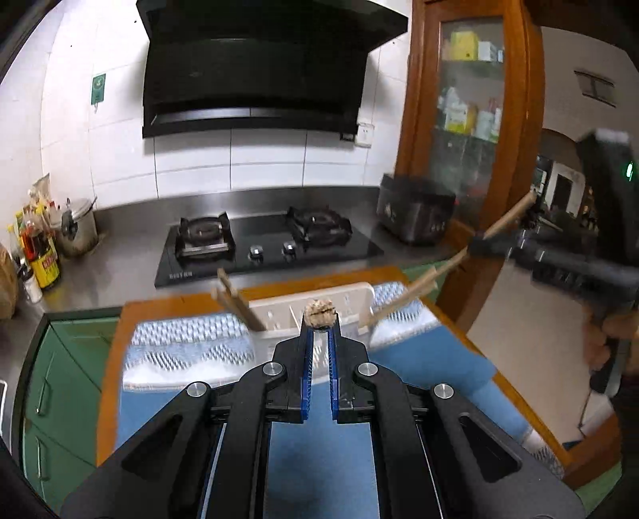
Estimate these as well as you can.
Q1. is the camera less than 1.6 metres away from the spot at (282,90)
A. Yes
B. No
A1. A

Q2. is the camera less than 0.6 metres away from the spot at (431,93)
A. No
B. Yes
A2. A

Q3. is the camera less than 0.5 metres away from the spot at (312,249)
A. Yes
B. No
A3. B

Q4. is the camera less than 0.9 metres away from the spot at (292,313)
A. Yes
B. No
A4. A

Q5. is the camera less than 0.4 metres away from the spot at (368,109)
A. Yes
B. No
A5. B

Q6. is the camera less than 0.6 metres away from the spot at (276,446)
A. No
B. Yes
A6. B

